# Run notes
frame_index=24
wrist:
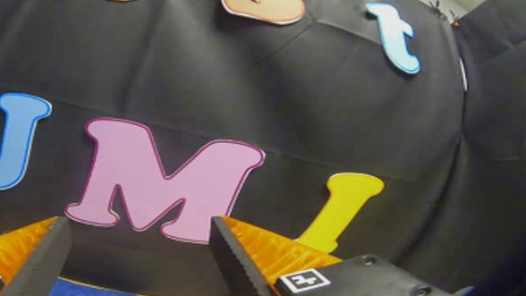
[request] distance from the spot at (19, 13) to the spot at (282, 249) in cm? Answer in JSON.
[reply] {"result_cm": 77}
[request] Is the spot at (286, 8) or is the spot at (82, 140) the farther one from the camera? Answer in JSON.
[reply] {"result": "spot at (286, 8)"}
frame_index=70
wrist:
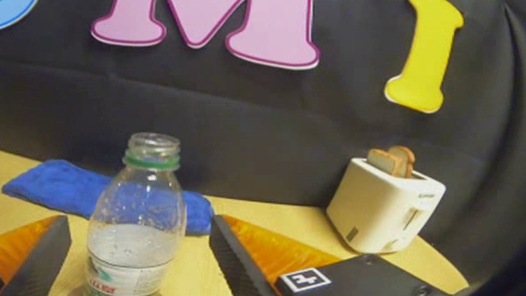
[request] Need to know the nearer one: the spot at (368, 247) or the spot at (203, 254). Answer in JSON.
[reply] {"result": "spot at (203, 254)"}
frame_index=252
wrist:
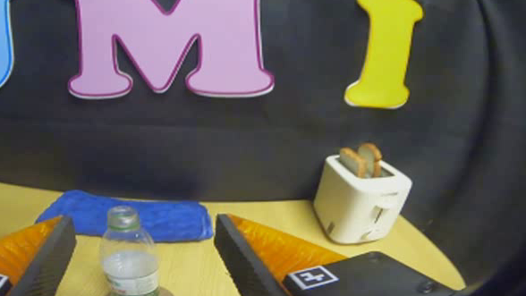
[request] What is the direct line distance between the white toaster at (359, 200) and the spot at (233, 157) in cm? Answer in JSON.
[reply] {"result_cm": 31}
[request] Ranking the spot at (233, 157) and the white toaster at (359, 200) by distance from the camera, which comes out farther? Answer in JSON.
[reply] {"result": "spot at (233, 157)"}
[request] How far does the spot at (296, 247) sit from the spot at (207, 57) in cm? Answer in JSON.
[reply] {"result_cm": 53}
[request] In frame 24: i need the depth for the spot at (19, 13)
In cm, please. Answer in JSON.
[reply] {"result_cm": 45}
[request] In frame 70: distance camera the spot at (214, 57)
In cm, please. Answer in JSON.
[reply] {"result_cm": 54}
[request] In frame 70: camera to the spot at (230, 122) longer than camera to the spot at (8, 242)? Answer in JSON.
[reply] {"result": true}
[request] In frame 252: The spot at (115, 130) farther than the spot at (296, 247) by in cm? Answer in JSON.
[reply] {"result_cm": 47}
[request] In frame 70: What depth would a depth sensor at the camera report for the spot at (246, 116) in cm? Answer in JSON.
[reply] {"result_cm": 60}
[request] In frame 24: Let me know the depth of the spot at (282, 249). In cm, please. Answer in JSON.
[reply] {"result_cm": 12}
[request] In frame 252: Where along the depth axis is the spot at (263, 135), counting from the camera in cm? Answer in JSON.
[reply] {"result_cm": 68}
